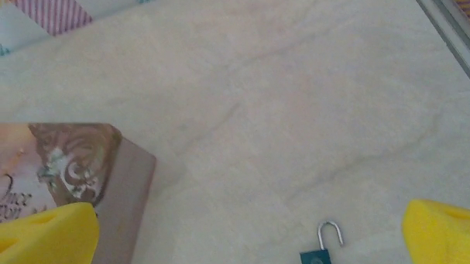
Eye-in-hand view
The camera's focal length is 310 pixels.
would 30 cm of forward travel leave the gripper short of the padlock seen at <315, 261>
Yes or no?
no
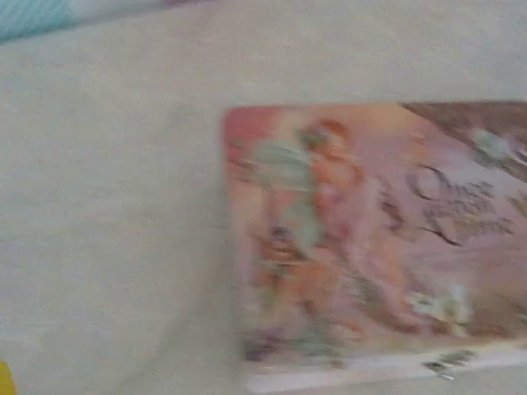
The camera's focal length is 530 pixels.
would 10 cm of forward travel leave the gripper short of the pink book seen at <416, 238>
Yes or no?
yes
